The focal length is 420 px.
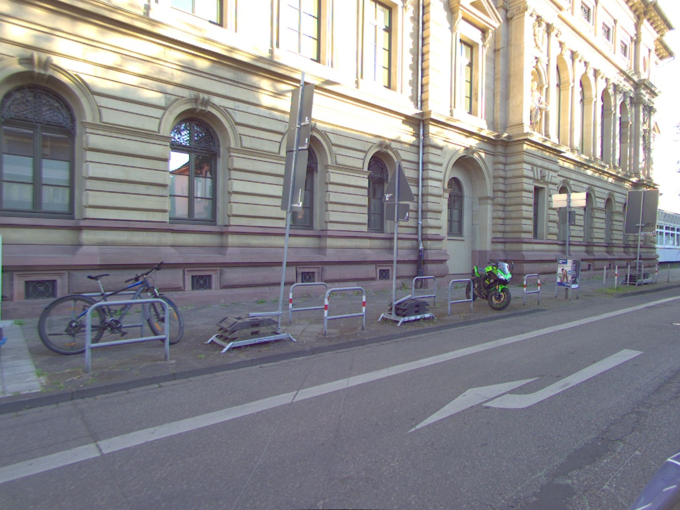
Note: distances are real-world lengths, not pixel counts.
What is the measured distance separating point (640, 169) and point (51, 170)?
103 ft

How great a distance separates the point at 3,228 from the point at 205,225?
12.3 feet

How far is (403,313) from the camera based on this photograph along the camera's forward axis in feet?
27.2

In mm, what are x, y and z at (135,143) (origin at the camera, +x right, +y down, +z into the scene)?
(-4216, -2201, 8683)

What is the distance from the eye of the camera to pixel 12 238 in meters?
7.74

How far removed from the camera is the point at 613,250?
2448 centimetres

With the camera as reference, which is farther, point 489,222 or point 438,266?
point 489,222

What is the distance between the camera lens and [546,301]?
12.1m

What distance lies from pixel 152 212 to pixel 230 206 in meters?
1.80

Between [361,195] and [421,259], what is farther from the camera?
[421,259]

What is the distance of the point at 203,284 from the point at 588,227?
2102 centimetres

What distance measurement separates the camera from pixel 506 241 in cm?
1725

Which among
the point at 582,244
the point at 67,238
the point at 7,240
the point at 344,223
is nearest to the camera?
the point at 7,240

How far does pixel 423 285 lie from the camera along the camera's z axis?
14.3m

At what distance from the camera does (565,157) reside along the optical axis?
19.7m

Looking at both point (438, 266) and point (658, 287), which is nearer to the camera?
point (438, 266)

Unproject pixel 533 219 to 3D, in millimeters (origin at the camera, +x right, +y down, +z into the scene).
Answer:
(7882, -1375, 17164)

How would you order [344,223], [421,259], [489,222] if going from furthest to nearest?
[489,222]
[421,259]
[344,223]

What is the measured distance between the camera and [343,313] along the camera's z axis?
28.5 ft

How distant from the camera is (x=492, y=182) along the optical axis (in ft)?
55.6

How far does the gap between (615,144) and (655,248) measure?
8.35m

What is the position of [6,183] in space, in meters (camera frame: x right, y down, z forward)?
(-6.23, -1.29, 7.90)

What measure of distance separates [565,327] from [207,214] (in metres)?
8.30
